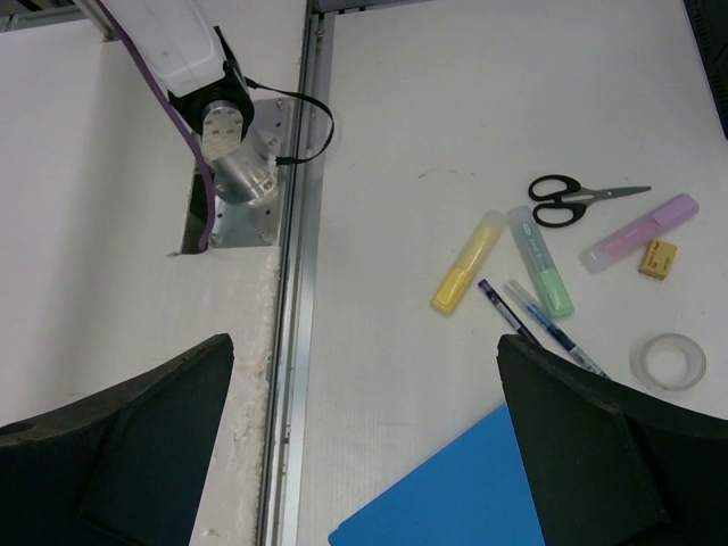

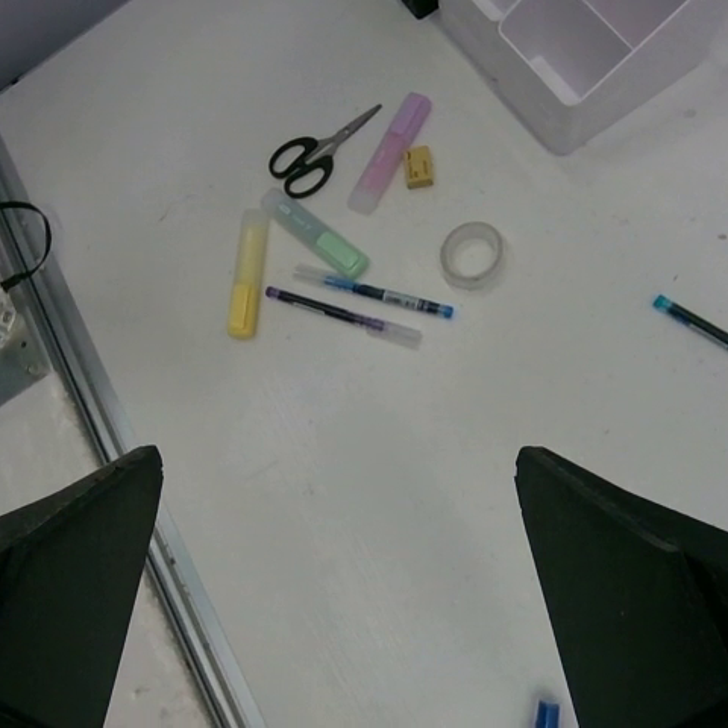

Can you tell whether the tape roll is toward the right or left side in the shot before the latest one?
Right

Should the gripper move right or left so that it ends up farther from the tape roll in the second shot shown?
Left

